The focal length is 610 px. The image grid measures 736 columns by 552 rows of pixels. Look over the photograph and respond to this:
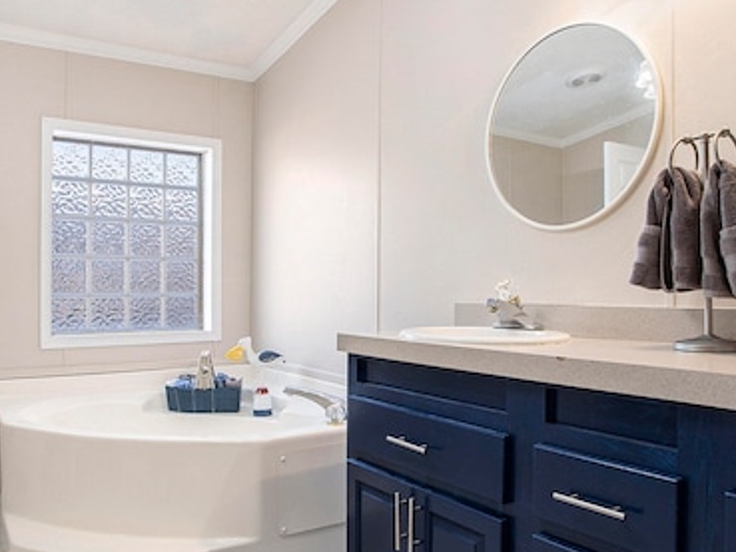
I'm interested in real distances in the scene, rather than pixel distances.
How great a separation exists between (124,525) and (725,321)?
2.09 metres

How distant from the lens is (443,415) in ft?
5.27

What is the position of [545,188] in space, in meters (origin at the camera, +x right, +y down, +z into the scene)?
(0.57, -0.28, 2.01)

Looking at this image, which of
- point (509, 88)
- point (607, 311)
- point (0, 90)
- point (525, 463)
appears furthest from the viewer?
point (0, 90)

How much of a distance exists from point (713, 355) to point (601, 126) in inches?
32.4

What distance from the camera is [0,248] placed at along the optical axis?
3196 mm

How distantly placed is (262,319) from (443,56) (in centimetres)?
202

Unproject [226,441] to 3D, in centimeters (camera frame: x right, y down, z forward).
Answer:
(-54, 63, 224)

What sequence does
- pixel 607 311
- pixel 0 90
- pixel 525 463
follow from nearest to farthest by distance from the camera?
pixel 525 463 < pixel 607 311 < pixel 0 90

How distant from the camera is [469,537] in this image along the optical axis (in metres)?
1.50

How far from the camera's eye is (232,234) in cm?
389

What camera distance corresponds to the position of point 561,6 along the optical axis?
2.00 meters

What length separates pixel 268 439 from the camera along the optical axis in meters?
2.29

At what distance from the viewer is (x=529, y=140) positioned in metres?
2.08

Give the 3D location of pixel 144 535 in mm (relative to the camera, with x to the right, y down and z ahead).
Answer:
(-845, 980, 2198)

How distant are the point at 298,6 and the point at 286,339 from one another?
5.88 feet

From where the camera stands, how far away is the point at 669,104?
1.70 meters

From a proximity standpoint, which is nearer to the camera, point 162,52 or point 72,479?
point 72,479

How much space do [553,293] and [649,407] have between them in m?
0.81

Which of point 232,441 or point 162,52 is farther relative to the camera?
point 162,52

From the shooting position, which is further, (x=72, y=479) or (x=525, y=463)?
(x=72, y=479)

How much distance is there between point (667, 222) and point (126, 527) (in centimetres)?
207

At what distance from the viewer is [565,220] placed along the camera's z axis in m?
1.94
